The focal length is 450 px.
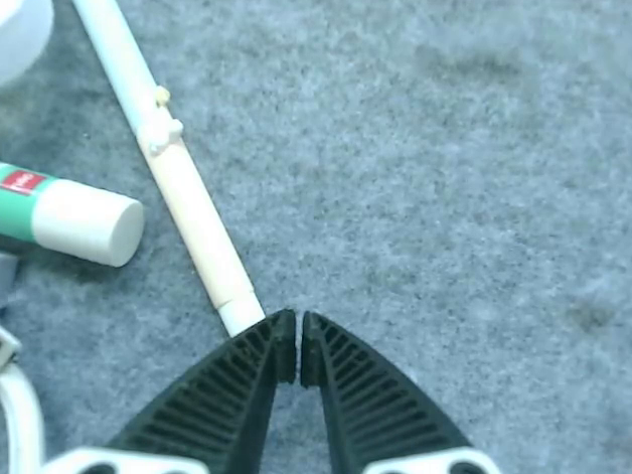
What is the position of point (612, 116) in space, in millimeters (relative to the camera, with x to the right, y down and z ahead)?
(96, -39, 146)

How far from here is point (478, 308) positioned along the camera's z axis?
0.136 metres

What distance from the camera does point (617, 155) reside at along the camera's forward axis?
0.472 feet

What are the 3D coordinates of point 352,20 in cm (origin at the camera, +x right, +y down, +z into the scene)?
(1.2, -7.1, 14.9)

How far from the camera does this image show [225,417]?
0.087m

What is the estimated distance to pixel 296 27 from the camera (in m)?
0.149

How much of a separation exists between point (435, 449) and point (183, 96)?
12.2 centimetres

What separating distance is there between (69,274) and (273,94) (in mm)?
82

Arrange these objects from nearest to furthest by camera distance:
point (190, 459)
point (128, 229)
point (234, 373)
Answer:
point (190, 459), point (234, 373), point (128, 229)

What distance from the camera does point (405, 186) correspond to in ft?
0.465

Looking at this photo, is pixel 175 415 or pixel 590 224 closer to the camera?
pixel 175 415

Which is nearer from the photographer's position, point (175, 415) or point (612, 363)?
point (175, 415)

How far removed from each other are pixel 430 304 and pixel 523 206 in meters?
0.043

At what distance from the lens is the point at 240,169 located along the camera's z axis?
142 millimetres

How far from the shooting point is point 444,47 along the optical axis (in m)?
0.148

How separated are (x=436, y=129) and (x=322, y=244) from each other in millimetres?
52

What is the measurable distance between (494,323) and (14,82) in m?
0.166

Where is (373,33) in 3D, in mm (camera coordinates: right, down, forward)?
(19, -67, 149)

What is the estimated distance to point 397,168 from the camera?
0.467 feet

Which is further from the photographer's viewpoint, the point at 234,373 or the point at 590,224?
the point at 590,224

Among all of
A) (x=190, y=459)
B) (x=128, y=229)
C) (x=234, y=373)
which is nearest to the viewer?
(x=190, y=459)

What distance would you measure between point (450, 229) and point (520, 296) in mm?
29

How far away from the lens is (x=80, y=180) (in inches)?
5.54
